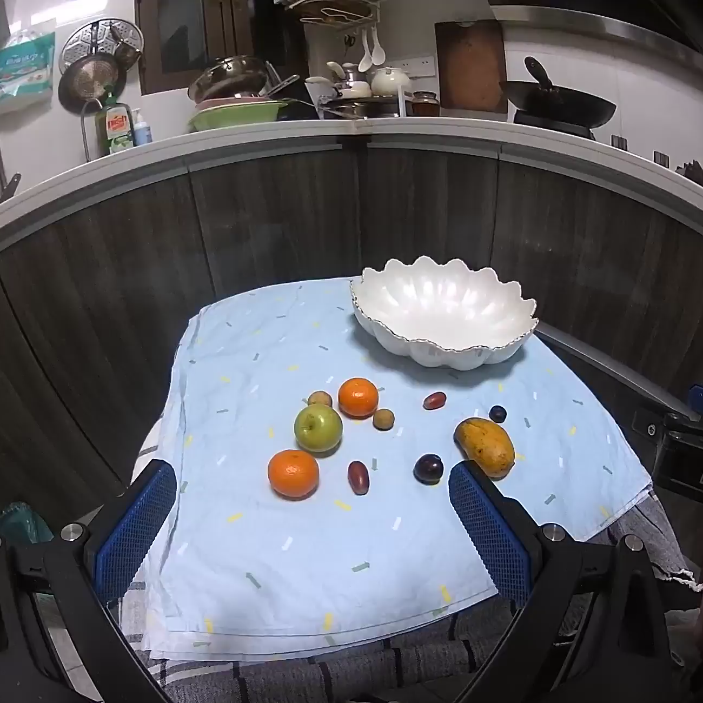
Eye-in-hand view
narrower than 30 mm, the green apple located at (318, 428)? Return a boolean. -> False
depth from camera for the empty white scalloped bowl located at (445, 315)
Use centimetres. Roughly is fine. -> 52 cm from the camera.
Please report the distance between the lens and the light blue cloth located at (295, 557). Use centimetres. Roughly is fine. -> Somewhere near 24 cm.
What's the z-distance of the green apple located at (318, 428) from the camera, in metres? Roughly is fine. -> 0.31 m or so.
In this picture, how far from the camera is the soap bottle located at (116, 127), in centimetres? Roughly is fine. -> The camera is 65 cm from the soap bottle located at (116, 127).
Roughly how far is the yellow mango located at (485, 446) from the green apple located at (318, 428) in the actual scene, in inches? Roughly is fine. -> Straight line: 6 in.
